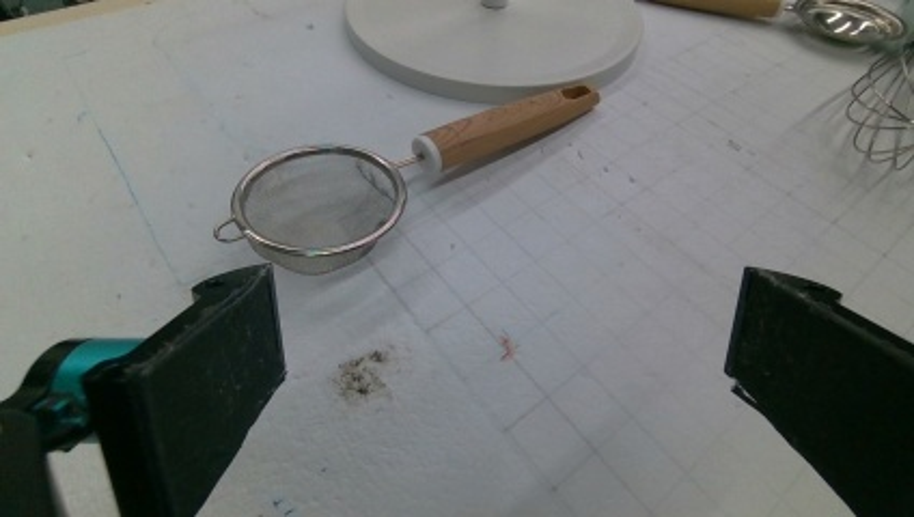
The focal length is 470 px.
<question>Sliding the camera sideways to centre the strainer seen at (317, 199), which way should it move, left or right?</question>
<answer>left</answer>
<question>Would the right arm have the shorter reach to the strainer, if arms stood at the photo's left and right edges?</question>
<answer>no</answer>
